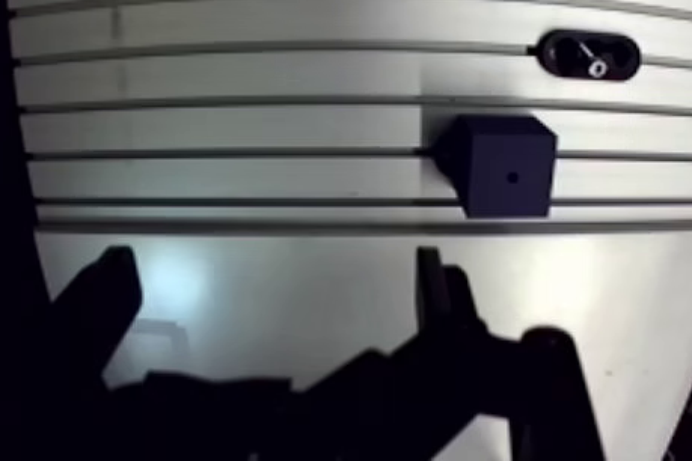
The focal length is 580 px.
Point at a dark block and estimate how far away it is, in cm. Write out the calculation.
Position in the image: (493, 151)
Edge pixels: (494, 116), (494, 217)
Apparent size = 217 - 116 = 101 px
Physical size ≈ 8.9 cm
Distance = focal length · physical size / apparent size = 580 · 8.9 / 101 = 51.1 cm
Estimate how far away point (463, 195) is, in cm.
49.5
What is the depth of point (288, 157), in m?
0.537
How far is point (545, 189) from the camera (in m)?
0.483
